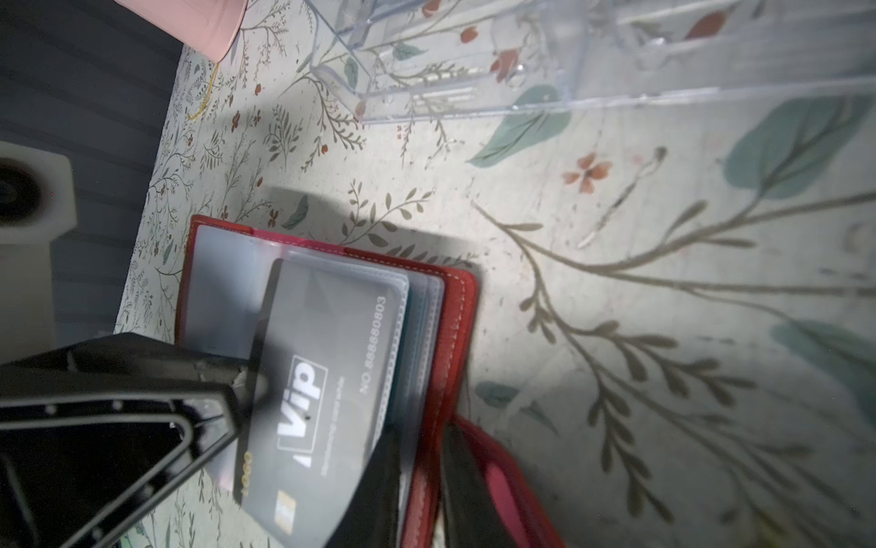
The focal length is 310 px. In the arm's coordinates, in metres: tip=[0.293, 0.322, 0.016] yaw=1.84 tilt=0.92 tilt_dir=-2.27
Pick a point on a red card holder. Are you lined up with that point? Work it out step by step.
Red card holder: at (460, 284)
Spot straight below the gripper: (426, 444)
Error right in the image ≈ 0.013 m
Error up in the image ≈ 0.045 m
Image right, in the arm's axes = (cos(yaw), sin(yaw)) = (cos(1.84), sin(1.84)) = (-0.266, 0.964)
Image up, in the arm's axes = (-sin(yaw), cos(yaw)) = (-0.964, -0.266)
Move = error right * image right + error up * image up = 0.013 * (-0.266, 0.964) + 0.045 * (-0.964, -0.266) = (-0.047, 0.001) m
Target = tip + move = (0.293, 0.322) + (-0.047, 0.001) = (0.246, 0.323) m
Distance to move = sqrt((-0.047)^2 + 0.001^2) = 0.047 m
Lined up (within 0.02 m)? 0.047 >= 0.02, so no
